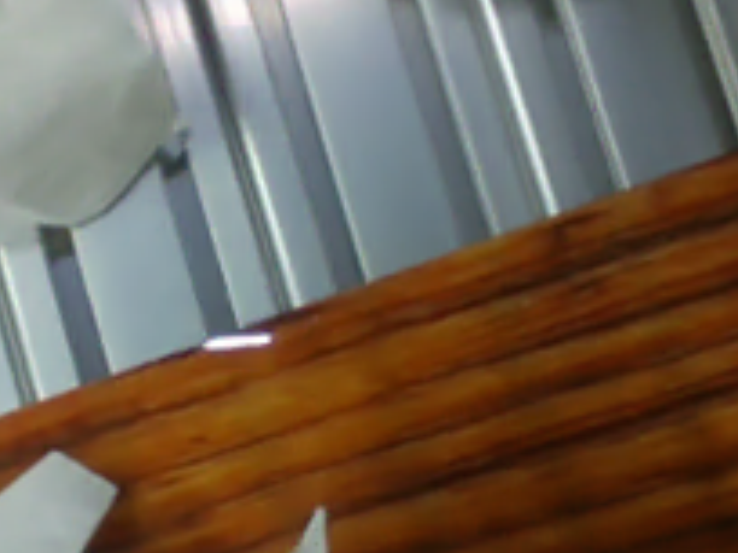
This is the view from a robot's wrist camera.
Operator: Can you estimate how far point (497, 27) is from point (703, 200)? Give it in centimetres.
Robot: 7.8
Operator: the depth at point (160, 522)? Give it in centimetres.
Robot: 46.2
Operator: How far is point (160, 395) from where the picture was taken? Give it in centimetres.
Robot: 46.7
